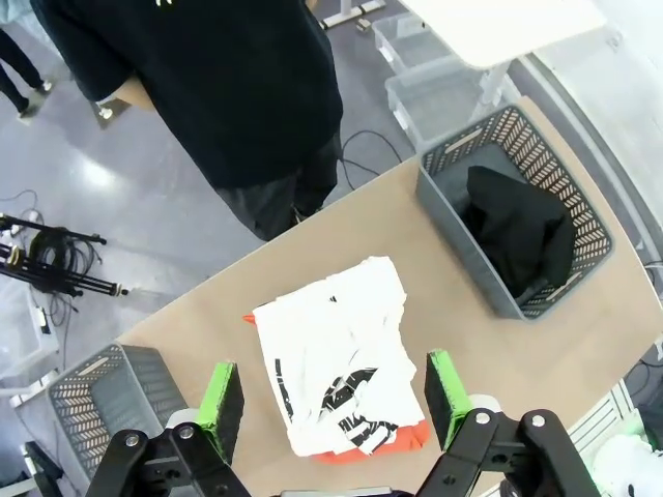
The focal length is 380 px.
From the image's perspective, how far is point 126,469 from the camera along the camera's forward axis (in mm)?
76

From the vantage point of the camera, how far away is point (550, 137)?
0.65 m

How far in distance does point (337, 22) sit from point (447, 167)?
156.0cm

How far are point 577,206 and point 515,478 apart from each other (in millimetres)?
582

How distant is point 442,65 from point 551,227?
138.2 cm

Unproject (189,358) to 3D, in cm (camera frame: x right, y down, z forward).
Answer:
(-25.5, 19.6, 62.0)

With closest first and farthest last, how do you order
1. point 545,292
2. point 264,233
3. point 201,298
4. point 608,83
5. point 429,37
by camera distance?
1. point 545,292
2. point 201,298
3. point 264,233
4. point 608,83
5. point 429,37

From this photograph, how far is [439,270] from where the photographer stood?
2.029ft

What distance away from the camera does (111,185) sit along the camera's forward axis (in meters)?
1.71

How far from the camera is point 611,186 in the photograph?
1.49m

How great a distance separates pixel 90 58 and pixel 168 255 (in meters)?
1.28

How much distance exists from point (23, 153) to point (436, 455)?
109.85 inches

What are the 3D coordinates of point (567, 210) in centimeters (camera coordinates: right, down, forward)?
(32.6, -5.4, 44.3)

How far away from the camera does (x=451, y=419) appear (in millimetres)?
105

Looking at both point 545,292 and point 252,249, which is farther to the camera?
point 252,249

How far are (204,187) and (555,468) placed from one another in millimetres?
1735

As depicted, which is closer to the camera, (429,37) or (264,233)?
(264,233)

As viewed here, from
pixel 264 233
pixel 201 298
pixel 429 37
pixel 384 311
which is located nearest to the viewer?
pixel 384 311

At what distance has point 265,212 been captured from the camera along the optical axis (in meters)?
0.89

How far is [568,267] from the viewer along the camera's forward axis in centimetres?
48.8

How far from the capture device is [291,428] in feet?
1.65

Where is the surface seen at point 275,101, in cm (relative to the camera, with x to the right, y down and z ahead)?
(-9.4, -24.9, 59.2)

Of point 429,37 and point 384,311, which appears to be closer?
point 384,311
